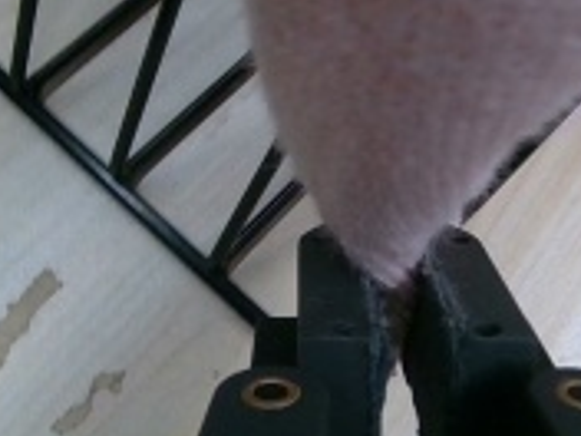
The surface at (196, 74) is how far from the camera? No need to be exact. 18 cm
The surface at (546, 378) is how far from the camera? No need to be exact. 7 cm
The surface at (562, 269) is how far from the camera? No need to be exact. 18 cm
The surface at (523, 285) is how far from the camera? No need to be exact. 17 cm
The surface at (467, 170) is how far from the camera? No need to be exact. 8 cm
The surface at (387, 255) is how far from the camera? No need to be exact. 9 cm
